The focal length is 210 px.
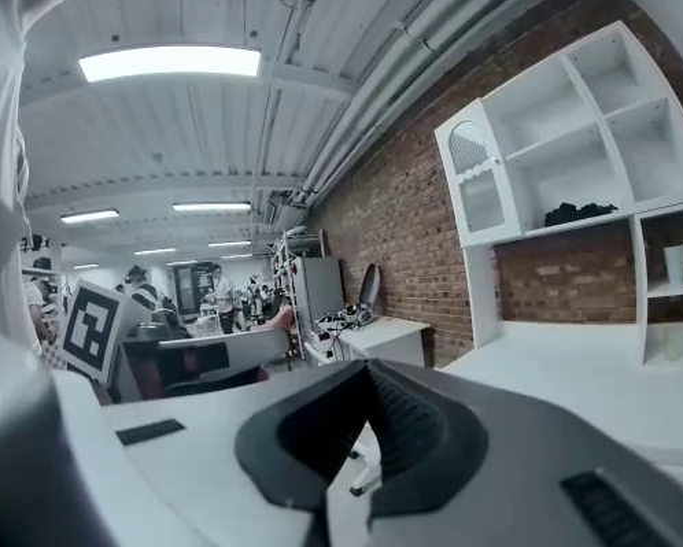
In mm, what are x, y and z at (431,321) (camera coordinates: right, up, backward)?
(705, -391, -1540)

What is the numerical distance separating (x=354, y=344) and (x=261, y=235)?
4044 millimetres

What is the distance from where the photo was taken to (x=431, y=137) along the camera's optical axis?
4.171ft

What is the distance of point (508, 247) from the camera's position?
3.006ft

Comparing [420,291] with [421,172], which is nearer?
[421,172]

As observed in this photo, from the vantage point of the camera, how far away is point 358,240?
7.949 ft

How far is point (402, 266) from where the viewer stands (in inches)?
69.99

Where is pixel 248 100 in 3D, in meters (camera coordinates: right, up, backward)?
(-0.919, 1.593, -1.530)

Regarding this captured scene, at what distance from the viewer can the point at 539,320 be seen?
0.796 metres

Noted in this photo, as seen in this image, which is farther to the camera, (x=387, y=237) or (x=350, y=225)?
(x=350, y=225)

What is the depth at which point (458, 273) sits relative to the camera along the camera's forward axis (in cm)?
126.0

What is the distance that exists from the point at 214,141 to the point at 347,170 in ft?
5.488

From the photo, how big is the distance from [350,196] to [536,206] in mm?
2079

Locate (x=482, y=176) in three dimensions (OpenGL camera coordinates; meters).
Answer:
(0.605, 0.422, -0.724)

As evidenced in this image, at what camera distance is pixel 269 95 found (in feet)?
4.926

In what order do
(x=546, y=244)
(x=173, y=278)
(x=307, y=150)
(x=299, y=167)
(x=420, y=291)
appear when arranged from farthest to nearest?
(x=173, y=278), (x=299, y=167), (x=307, y=150), (x=420, y=291), (x=546, y=244)

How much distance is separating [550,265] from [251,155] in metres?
3.213

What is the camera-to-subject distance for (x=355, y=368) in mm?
109

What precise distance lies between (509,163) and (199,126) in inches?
106.31

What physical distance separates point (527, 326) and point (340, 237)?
7.905ft

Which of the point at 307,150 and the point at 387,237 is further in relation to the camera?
the point at 307,150

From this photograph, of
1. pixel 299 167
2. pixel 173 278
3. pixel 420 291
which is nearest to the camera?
pixel 420 291

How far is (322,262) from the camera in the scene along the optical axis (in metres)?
2.797
